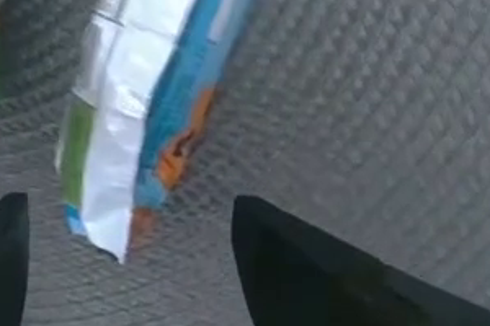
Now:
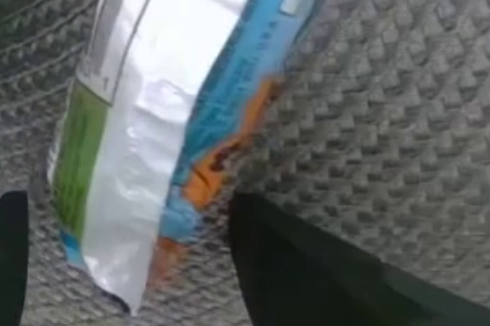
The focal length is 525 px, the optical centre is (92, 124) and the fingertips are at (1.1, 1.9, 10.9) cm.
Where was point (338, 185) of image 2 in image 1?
[273, 167]
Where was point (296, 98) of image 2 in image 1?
[234, 101]
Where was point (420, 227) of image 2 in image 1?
[335, 196]
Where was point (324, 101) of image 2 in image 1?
[254, 103]
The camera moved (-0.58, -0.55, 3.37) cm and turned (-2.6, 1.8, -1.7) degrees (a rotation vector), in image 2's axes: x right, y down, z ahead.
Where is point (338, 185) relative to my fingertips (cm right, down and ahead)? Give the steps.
Match in image 1: (273, 167)
Lens distortion: small
Without the rotation = (273, 167) rotated by (2.6, -1.8, 1.7) degrees = (253, 148)
Disparity in x = 253 - 338 = -85 px
Pixels from centre = 253 - 92 = 161 px
Depth = (focal length * move right - pixels from centre * move ahead) / disparity = (525 * (-0.58) - 161 * 3.37) / (-85) = (-304.5 - 542.57) / (-85) = -847.07 / (-85) = 10.0 cm
Right of the camera = (x - centre x) * depth / focal length = (338 - 92) * 10.0 / 525 = 4.7 cm
Down from the camera = (y - centre y) * depth / focal length = (185 - 124) * 10.0 / 525 = 1.2 cm
Offset = (right, down, depth) - fingertips = (4.7, 1.2, 10.0) - (1.1, 1.9, 10.9) = (3.6, -0.7, -0.9) cm
Would the fingertips close on that exact spot? maybe
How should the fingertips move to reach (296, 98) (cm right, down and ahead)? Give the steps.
Match in image 1: (234, 101)
Lens distortion: small
Without the rotation = (234, 101) rotated by (2.6, -1.8, 1.7) degrees = (218, 81)
Disparity in x = 218 - 296 = -78 px
Pixels from centre = 218 - 92 = 126 px
Depth = (focal length * move right - pixels from centre * move ahead) / disparity = (525 * (-0.58) - 126 * 3.37) / (-78) = (-304.5 - 424.62) / (-78) = -729.12 / (-78) = 9.3 cm
Right of the camera = (x - centre x) * depth / focal length = (296 - 92) * 9.3 / 525 = 3.6 cm
Down from the camera = (y - centre y) * depth / focal length = (98 - 124) * 9.3 / 525 = -0.5 cm
Offset = (right, down, depth) - fingertips = (3.6, -0.5, 9.3) - (1.1, 1.9, 10.9) = (2.5, -2.4, -1.6) cm
Would the fingertips close on that exact spot? no
